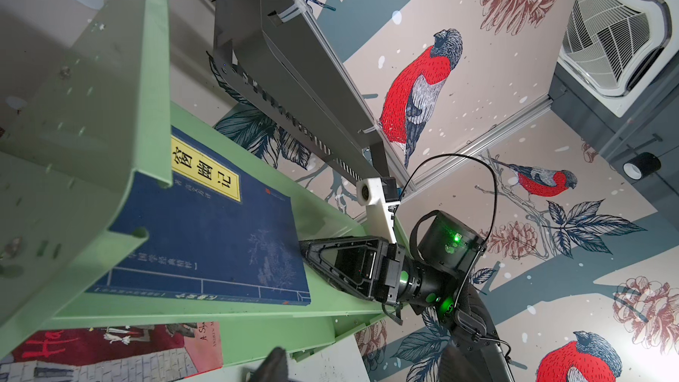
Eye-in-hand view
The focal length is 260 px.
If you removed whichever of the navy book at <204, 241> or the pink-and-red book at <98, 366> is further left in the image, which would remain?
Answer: the navy book
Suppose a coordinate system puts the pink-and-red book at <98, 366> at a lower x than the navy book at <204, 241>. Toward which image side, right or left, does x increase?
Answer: right
